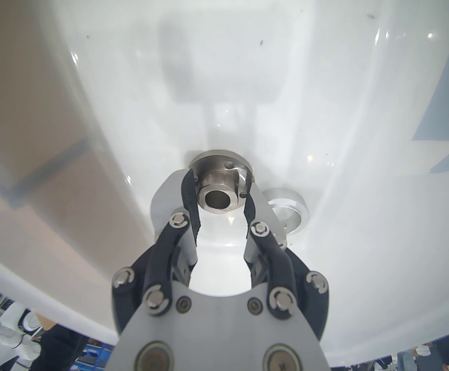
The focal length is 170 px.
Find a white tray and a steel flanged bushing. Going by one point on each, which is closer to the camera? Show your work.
White tray: at (316, 88), depth ≈ 9.3 cm
Steel flanged bushing: at (218, 195), depth ≈ 12.4 cm
Compare the depths: 9.3 < 12.4
Closer to the camera: white tray
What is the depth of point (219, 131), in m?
0.113
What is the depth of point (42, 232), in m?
0.084
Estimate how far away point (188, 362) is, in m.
0.045
